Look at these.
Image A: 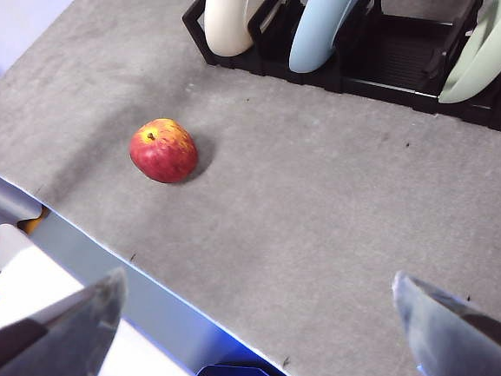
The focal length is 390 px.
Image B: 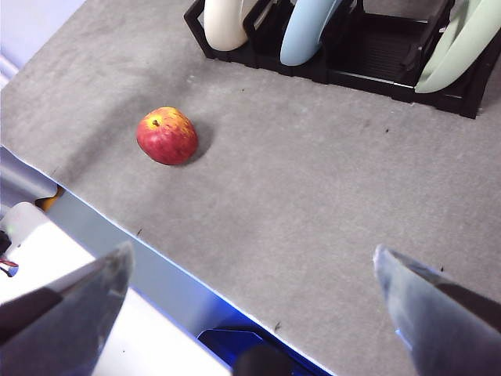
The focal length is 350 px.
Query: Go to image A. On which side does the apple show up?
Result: left
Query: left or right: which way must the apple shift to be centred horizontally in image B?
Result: right
